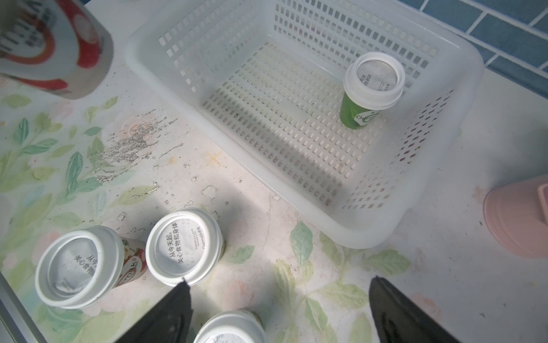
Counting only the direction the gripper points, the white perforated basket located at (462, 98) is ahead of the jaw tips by 0.150 m.
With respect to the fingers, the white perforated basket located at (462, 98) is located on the right.
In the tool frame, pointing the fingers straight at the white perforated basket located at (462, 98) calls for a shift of 0.189 m to the right and 0.067 m up.
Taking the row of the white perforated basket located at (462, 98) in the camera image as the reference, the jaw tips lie below it.
